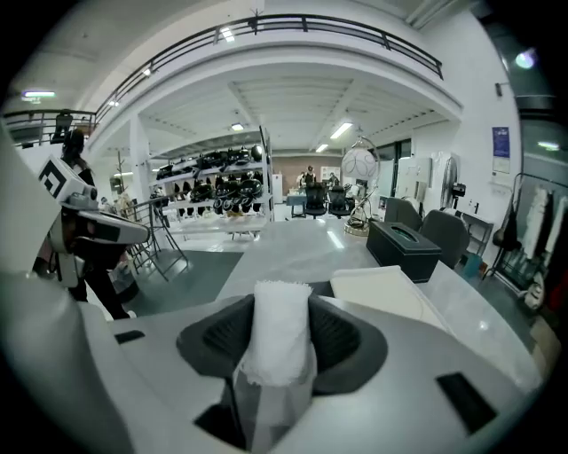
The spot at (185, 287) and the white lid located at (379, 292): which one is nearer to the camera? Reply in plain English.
The nearer one is the white lid located at (379, 292).
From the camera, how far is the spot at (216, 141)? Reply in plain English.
Estimated at 147.5 cm.
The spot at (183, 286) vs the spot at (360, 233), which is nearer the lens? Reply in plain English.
The nearer one is the spot at (360, 233).
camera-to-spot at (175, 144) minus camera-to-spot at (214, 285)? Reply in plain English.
Around 190.4 cm deeper.
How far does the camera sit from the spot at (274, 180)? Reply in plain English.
Somewhere near 518.7 cm.
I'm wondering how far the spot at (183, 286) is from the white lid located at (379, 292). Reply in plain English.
It's about 165.3 cm.
